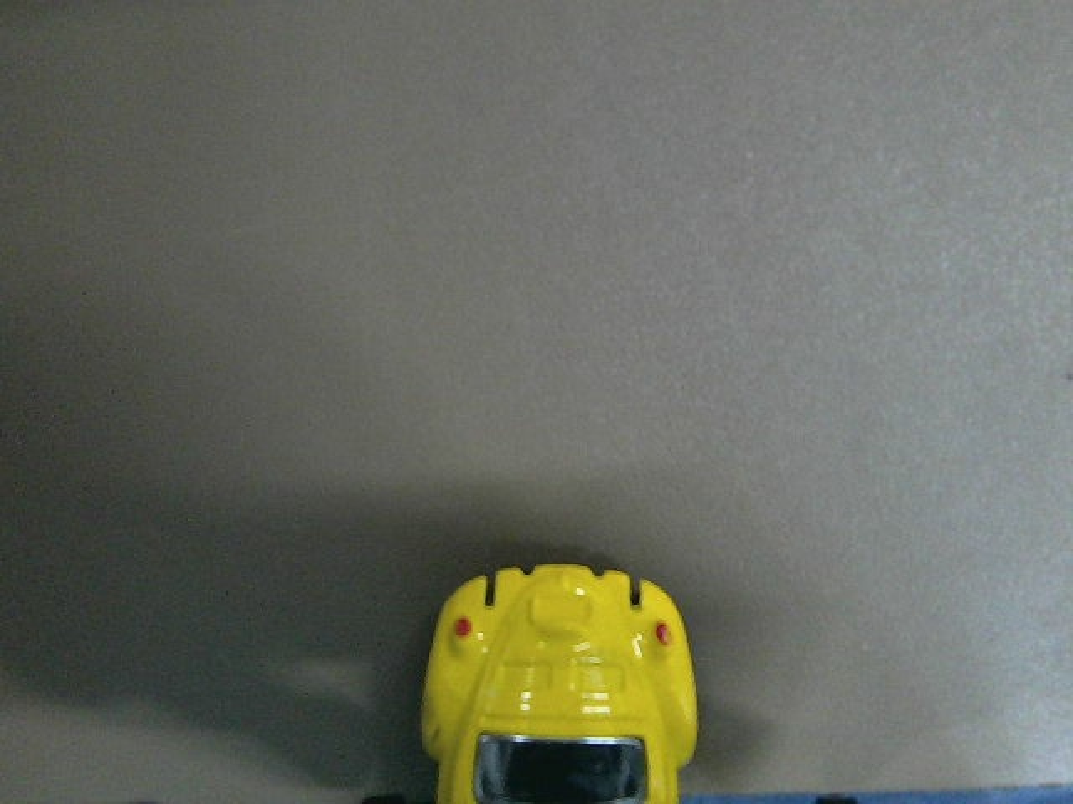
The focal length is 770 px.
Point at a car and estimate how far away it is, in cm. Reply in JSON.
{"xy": [560, 687], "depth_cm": 12.1}
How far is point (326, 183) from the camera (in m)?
0.120
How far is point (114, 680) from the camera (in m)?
0.154
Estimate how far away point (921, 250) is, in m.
0.121
